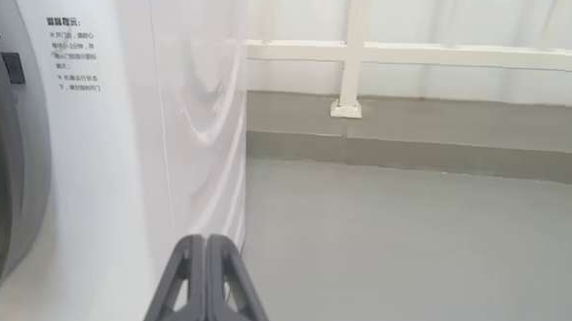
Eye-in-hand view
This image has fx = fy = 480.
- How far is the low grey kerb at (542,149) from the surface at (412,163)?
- Around 26.1 cm.
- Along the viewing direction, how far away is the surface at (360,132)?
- Somewhere near 119.9 cm.
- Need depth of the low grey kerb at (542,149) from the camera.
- It's roughly 115.4 cm from the lens.
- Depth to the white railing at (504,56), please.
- The white railing at (504,56) sits about 121.0 cm away.
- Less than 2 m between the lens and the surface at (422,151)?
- Yes.
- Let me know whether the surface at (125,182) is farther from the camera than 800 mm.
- No.
